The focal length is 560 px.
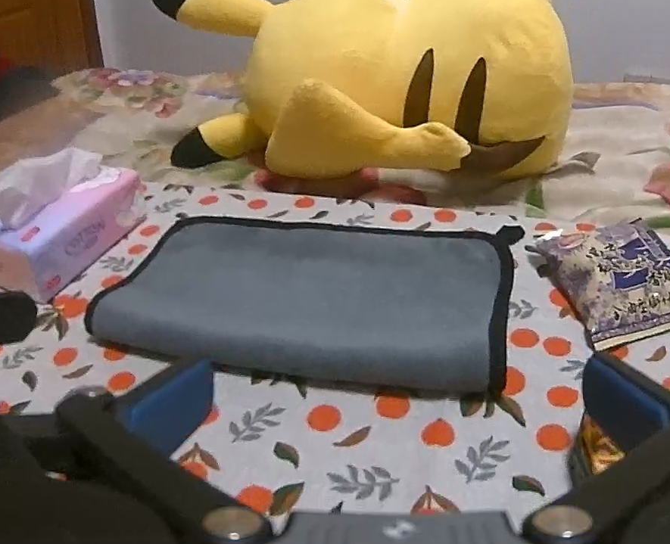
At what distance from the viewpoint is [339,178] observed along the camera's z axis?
63.3cm

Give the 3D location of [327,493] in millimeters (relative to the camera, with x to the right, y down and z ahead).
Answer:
(-6, 122, 293)

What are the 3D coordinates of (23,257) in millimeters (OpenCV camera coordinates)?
(-264, -7, 422)

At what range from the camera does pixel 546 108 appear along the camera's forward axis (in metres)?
0.55

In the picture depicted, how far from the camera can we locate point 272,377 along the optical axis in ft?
1.21

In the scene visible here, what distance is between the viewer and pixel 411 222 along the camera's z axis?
528 millimetres

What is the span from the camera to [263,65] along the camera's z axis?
0.61 metres

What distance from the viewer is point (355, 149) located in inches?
21.98

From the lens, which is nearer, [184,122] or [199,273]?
[199,273]

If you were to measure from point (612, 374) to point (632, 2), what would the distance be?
1.65m

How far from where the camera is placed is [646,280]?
38.0cm

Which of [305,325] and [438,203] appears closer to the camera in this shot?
[305,325]

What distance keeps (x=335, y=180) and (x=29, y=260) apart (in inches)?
13.67

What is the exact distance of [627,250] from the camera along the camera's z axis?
403 millimetres

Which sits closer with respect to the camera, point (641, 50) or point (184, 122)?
point (184, 122)

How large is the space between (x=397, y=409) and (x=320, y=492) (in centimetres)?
7.6

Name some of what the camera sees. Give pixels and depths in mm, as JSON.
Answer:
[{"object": "yellow plush toy", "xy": [399, 87], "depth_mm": 582}, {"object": "purple snack packet", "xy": [626, 280], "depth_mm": 379}]

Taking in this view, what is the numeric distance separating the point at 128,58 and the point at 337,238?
1.80 metres
